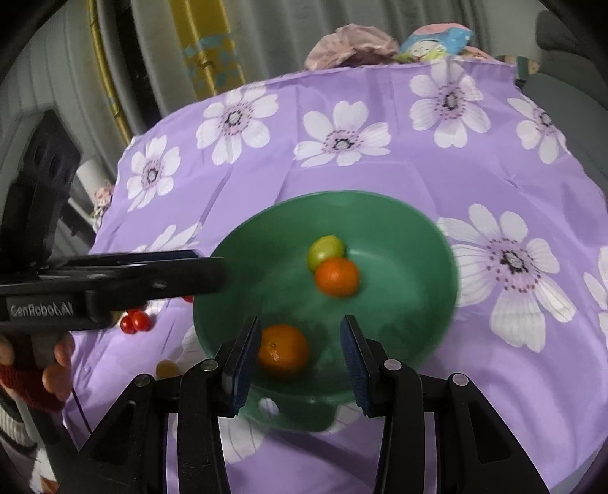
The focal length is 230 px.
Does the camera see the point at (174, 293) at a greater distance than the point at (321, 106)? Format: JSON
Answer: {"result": false}
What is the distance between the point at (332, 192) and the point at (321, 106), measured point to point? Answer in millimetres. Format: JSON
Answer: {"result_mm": 422}
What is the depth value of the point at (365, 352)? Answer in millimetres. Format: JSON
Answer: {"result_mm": 86}
